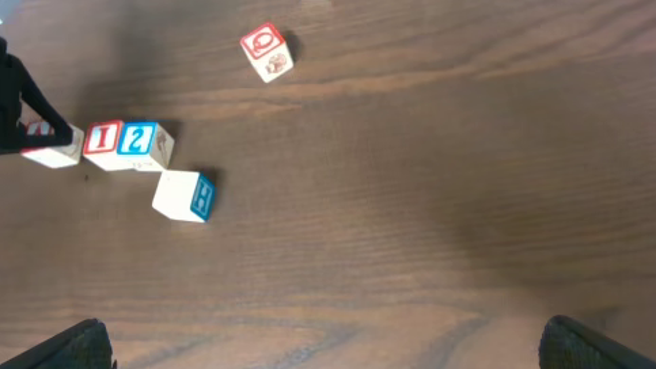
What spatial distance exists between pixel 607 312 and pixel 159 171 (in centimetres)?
33.6

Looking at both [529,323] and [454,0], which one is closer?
[529,323]

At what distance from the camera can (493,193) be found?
0.308 meters

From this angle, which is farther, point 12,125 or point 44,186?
point 44,186

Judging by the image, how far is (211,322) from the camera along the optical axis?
0.307 m

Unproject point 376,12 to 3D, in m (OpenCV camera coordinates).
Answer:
(0.043, -0.152, 0.392)

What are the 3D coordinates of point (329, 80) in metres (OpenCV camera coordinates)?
(0.001, -0.087, 0.371)

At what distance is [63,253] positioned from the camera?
1.149 ft

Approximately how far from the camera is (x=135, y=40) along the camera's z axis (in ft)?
1.418

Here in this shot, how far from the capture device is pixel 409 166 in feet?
1.074

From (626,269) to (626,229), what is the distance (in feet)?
0.085

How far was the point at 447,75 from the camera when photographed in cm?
35.3

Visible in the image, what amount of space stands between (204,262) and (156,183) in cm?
8.4

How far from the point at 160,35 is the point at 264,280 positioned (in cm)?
27.0

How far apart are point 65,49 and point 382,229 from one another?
375 mm

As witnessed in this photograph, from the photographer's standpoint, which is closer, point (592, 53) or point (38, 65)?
point (592, 53)

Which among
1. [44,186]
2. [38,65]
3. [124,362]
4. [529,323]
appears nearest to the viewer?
[529,323]

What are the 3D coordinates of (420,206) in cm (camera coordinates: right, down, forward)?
(6.5, 1.6, 31.3)

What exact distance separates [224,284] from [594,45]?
332 millimetres

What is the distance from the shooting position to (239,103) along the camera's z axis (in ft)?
1.241

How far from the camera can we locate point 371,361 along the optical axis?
0.915 feet

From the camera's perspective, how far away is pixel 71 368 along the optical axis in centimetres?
8.1

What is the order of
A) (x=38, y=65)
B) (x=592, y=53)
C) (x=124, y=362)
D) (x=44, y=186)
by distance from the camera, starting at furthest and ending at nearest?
(x=38, y=65)
(x=44, y=186)
(x=592, y=53)
(x=124, y=362)
